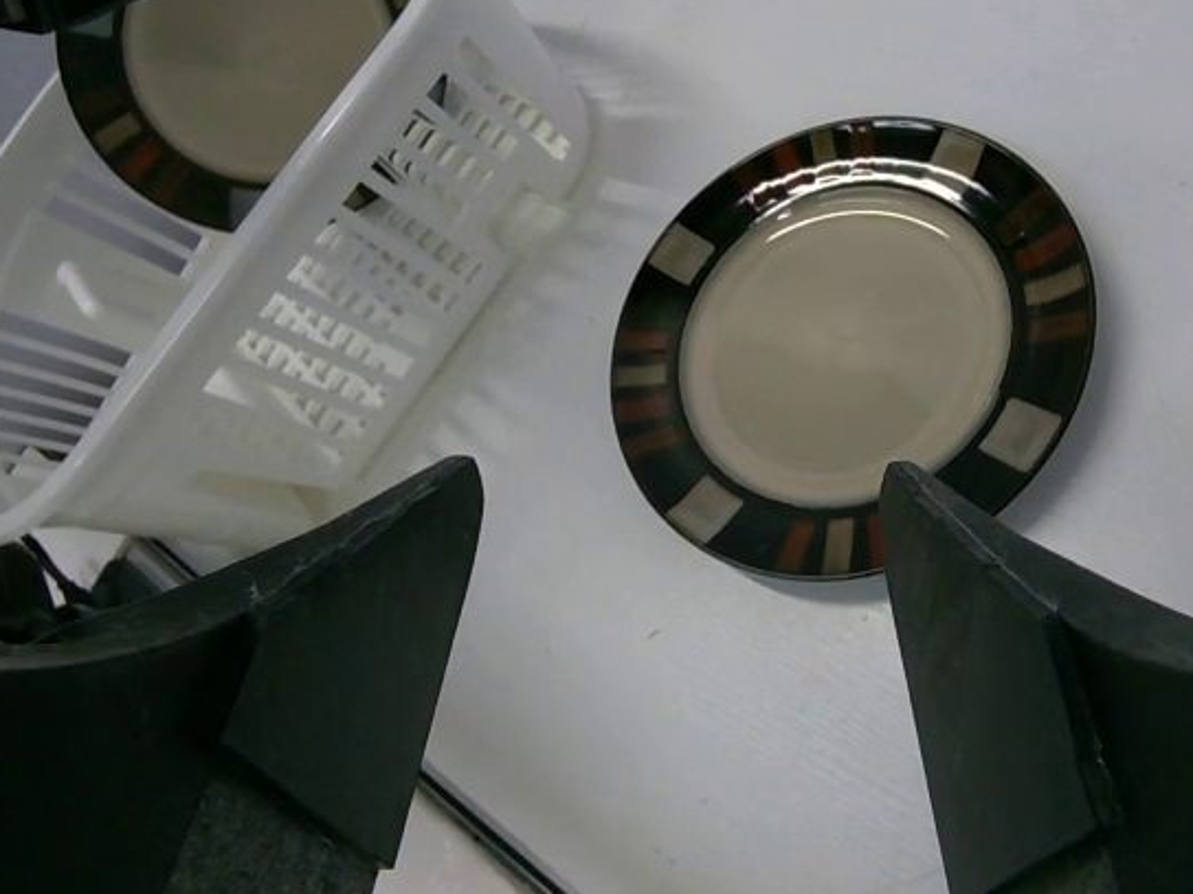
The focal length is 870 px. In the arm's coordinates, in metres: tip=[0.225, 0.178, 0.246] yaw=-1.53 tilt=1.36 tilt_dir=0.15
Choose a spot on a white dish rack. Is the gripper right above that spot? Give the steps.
White dish rack: pixel (194, 381)
Spot straight below the gripper: (970, 655)
Error right in the picture ≈ -0.293 m
Error up in the picture ≈ 0.115 m
Picture right, in the arm's axes = (cos(yaw), sin(yaw)) = (cos(-1.53), sin(-1.53)) = (0.041, -0.999)
Picture up, in the arm's axes = (-sin(yaw), cos(yaw)) = (0.999, 0.041)
Move = error right × picture right + error up × picture up = -0.293 × (0.041, -0.999) + 0.115 × (0.999, 0.041) = (0.103, 0.297) m
Goal = tip + move = (0.225, 0.178) + (0.103, 0.297) = (0.328, 0.475) m
Distance to move = √(0.103² + 0.297²) = 0.314 m
Lined up (within 0.02 m)? 0.314 ≥ 0.02, so no
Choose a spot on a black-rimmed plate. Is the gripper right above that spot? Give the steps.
Black-rimmed plate: pixel (868, 299)
Spot straight below the gripper: (970, 655)
Error right in the picture ≈ -0.021 m
Error up in the picture ≈ 0.152 m
Picture right, in the arm's axes = (cos(yaw), sin(yaw)) = (cos(-1.53), sin(-1.53)) = (0.041, -0.999)
Picture up, in the arm's axes = (-sin(yaw), cos(yaw)) = (0.999, 0.041)
Move = error right × picture right + error up × picture up = -0.021 × (0.041, -0.999) + 0.152 × (0.999, 0.041) = (0.151, 0.027) m
Goal = tip + move = (0.225, 0.178) + (0.151, 0.027) = (0.376, 0.205) m
Distance to move = √(0.151² + 0.027²) = 0.153 m
Lined up (within 0.02 m)? 0.153 ≥ 0.02, so no
